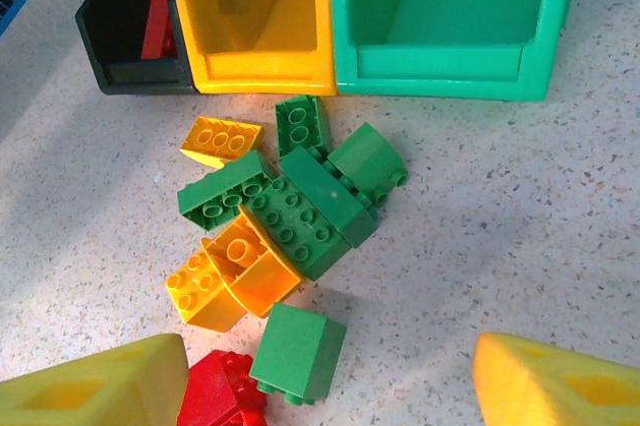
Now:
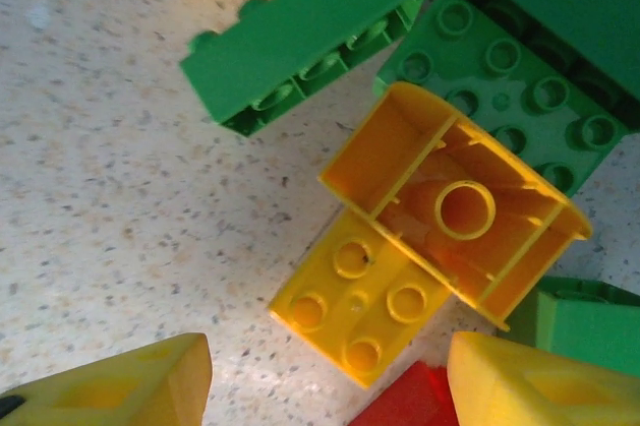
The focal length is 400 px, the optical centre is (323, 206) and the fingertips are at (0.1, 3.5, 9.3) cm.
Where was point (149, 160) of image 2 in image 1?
[170, 237]
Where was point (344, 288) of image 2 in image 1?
[187, 274]
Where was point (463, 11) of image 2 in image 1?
[280, 181]
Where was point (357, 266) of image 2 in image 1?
[194, 265]
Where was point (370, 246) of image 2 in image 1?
[200, 259]
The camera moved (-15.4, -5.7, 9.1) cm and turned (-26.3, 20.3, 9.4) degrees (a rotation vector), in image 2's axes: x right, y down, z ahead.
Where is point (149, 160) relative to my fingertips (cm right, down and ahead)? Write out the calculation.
Same point in image 1: (170, 237)
Lens distortion: small
Corrected for the turn = (170, 237) rotated by (26.3, -20.3, -9.4) degrees = (-55, 76)
Disparity in x = -55 - 149 = -204 px
Pixels from centre = -55 - 323 = -378 px
Depth = (focal length * move right - pixels from centre * move ahead) / disparity = (400 * (-15.4) - (-378) * 9.1) / (-204) = (-6160 - (-3439.8)) / (-204) = -2720.2 / (-204) = 13.3 cm
Right of the camera = (x - centre x) * depth / focal length = (149 - 323) * 13.3 / 400 = -5.8 cm
Down from the camera = (y - centre y) * depth / focal length = (160 - 206) * 13.3 / 400 = -1.5 cm
From the fingertips = (right, down, depth) - fingertips = (-5.8, -1.5, 13.3) - (0.1, 3.5, 9.3) = (-5.9, -5.0, 4.0) cm
Between the fingers? no
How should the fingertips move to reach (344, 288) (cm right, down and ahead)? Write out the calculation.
Same point in image 1: (187, 274)
Lens distortion: small
Corrected for the turn = (187, 274) rotated by (26.3, -20.3, -9.4) degrees = (-7, 121)
Disparity in x = -7 - 344 = -351 px
Pixels from centre = -7 - 323 = -330 px
Depth = (focal length * move right - pixels from centre * move ahead) / disparity = (400 * (-15.4) - (-330) * 9.1) / (-351) = (-6160 - (-3003)) / (-351) = -3157 / (-351) = 9.0 cm
Right of the camera = (x - centre x) * depth / focal length = (344 - 323) * 9.0 / 400 = 0.5 cm
Down from the camera = (y - centre y) * depth / focal length = (288 - 206) * 9.0 / 400 = 1.8 cm
From the fingertips = (right, down, depth) - fingertips = (0.5, 1.8, 9.0) - (0.1, 3.5, 9.3) = (0.4, -1.7, -0.3) cm
Between the fingers? maybe
